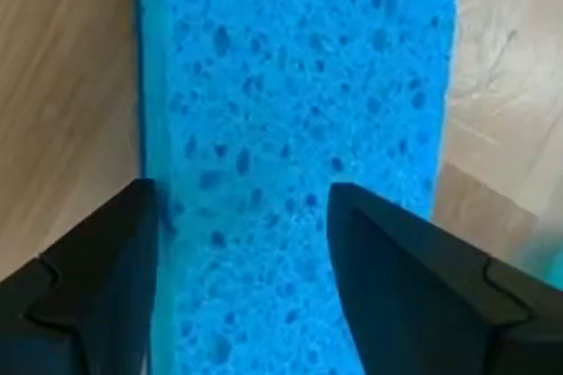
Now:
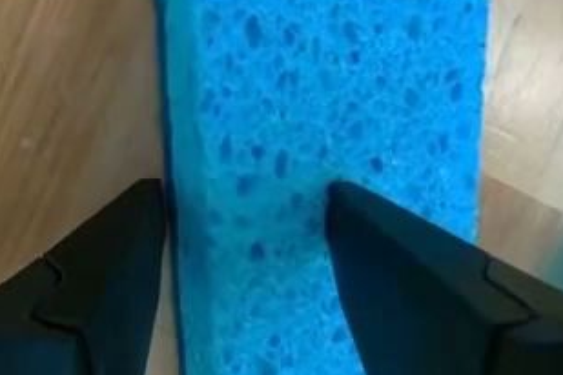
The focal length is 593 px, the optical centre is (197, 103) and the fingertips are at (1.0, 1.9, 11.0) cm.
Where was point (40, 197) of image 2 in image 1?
[58, 157]
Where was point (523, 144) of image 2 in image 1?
[507, 150]
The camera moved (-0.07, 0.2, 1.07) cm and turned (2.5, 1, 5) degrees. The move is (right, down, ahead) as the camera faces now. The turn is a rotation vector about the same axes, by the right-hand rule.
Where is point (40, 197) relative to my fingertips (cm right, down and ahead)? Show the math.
Match in image 1: (58, 157)
Lens distortion: small, but the shift is too small to rely on once the turn is undone
Estimated depth ≈ 9.6 cm
Right of the camera = (x - centre x) × depth / focal length = (40 - 197) × 9.6 / 593 = -2.5 cm
Down from the camera = (y - centre y) × depth / focal length = (197 - 103) × 9.6 / 593 = 1.5 cm
From the fingertips = (right, down, depth) - fingertips = (-2.5, 1.5, 9.6) - (1.0, 1.9, 11.0) = (-3.5, -0.4, -1.4) cm
Between the fingers? maybe
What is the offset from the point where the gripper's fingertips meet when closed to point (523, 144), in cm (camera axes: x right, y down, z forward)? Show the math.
Match in image 1: (507, 150)
Lens distortion: small
Corrected for the turn = (507, 150) rotated by (-2.5, -1, -5) degrees = (499, 149)
Parallax in x = 499 - 523 = -24 px
Pixels from centre = 499 - 197 = 302 px
Depth = (focal length × move right - pixels from centre × move ahead) / parallax = (593 × (-0.07) - 302 × 1.07) / (-24) = (-41.51 - 323.14) / (-24) = -364.65 / (-24) = 15.2 cm
Right of the camera ≈ 8.5 cm
Down from the camera ≈ 1.1 cm
From the fingertips = (right, down, depth) - fingertips = (8.5, 1.1, 15.2) - (1.0, 1.9, 11.0) = (7.5, -0.8, 4.2) cm
Between the fingers? no
